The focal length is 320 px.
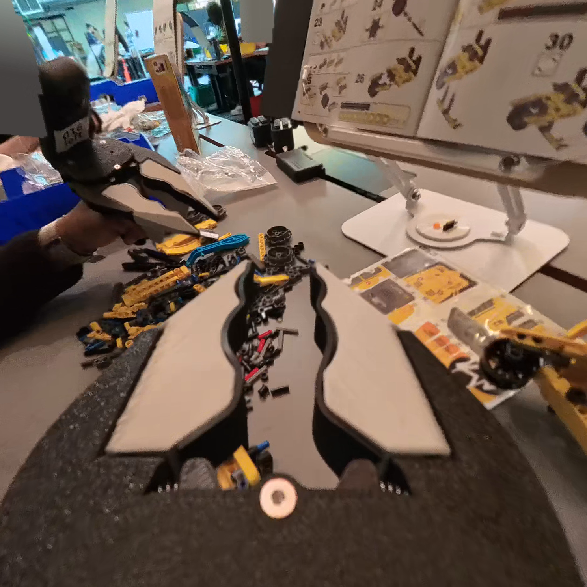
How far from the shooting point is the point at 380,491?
2.15 inches

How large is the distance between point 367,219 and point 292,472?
351 millimetres

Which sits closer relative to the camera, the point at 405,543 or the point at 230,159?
the point at 405,543

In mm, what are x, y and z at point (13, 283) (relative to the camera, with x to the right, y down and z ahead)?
(-325, -11, 361)

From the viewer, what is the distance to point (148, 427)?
0.066 metres

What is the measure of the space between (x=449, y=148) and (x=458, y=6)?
10.2 cm

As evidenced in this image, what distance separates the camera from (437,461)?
0.204 ft

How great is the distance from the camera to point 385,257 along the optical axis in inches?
15.58

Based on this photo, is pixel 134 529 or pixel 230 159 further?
pixel 230 159

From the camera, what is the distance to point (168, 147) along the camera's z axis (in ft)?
3.533

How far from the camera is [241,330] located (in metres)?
0.106

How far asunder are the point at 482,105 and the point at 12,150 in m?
1.109

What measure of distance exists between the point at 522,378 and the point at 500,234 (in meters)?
0.234

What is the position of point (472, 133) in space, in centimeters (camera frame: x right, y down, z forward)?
(12.8, -11.4, 23.1)

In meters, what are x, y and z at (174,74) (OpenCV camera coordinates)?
(-0.309, -0.564, 0.818)

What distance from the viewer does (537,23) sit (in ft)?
0.646

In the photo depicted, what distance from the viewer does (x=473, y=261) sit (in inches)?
14.20

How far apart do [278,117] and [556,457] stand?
45.0 cm

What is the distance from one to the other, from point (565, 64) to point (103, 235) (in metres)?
0.434

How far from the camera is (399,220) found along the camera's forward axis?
450 millimetres
